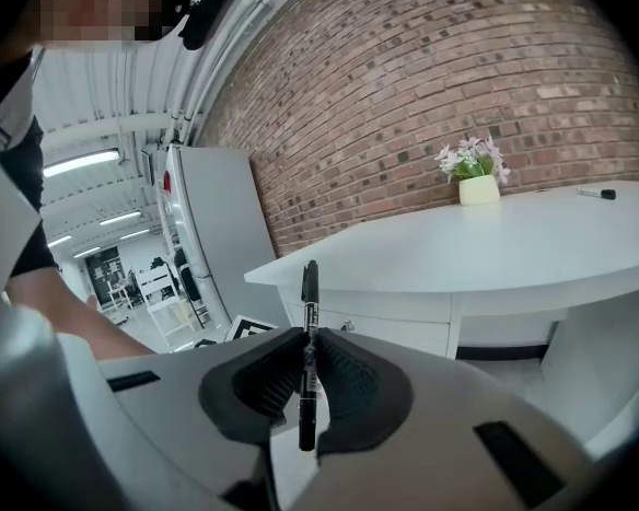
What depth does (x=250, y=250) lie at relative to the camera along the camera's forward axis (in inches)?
43.67

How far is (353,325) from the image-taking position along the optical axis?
26.0cm

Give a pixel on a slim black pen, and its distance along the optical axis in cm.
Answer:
[308, 352], 10.1 cm

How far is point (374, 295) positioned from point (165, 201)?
248.3cm

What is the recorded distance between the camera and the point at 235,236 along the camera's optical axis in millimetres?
1030

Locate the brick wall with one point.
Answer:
(422,79)

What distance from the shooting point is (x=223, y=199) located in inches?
38.04

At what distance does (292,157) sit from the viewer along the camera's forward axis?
36.74 inches

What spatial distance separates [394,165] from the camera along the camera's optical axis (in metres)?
0.63

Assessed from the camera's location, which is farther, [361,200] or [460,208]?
[361,200]

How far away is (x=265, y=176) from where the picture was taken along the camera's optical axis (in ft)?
3.77

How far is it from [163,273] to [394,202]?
2.21 meters

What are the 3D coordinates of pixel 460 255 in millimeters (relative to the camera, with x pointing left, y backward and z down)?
(-143, -141, 1)

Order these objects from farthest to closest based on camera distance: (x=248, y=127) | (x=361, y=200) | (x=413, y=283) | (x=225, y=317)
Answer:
1. (x=248, y=127)
2. (x=225, y=317)
3. (x=361, y=200)
4. (x=413, y=283)

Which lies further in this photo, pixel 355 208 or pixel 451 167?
pixel 355 208

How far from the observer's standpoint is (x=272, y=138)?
3.196 ft

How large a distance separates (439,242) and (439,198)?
53.4 cm

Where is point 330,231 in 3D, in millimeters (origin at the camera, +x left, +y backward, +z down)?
(-67, -954, -140)

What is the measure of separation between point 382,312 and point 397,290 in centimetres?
10.3
